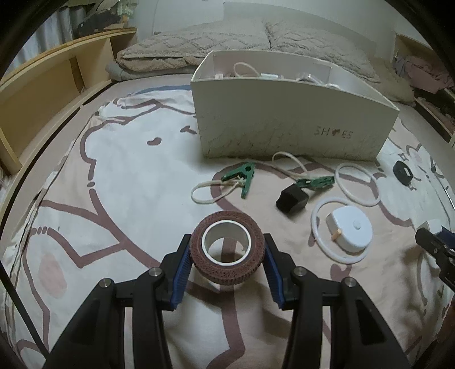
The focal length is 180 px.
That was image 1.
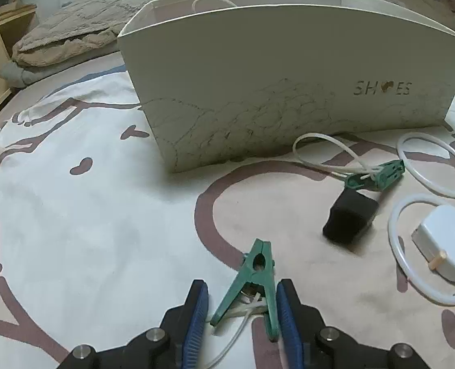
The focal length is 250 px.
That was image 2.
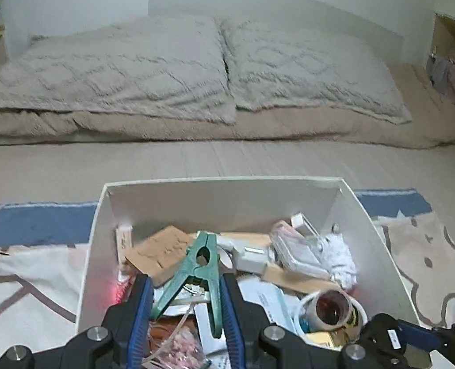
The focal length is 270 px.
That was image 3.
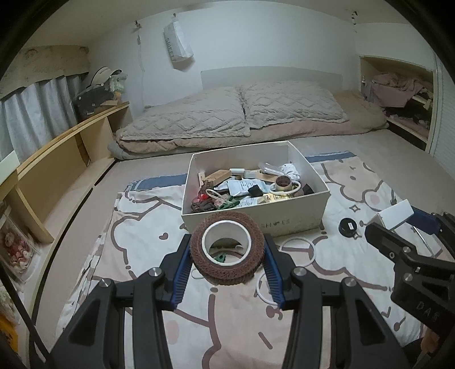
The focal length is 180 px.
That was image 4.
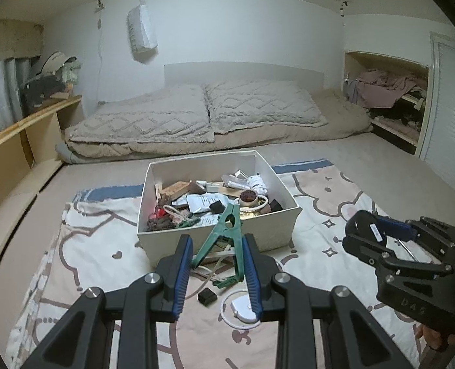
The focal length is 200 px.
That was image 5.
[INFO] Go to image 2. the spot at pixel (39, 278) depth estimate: 13 cm.
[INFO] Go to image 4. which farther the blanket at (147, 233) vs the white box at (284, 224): The blanket.
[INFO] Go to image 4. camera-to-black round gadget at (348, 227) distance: 33 cm.
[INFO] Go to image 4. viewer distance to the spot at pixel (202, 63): 92 cm.
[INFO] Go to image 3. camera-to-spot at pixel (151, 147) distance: 59 cm.
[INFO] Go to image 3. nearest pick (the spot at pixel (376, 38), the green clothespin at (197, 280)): The green clothespin at (197, 280).
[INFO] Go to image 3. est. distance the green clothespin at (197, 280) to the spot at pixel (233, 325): 4 cm.
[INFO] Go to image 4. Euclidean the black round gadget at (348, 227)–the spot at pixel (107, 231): 61 cm.
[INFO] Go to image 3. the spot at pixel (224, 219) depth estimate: 35 cm.
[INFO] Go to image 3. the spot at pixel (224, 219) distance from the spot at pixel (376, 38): 118 cm.
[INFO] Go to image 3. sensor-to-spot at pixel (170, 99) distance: 61 cm.
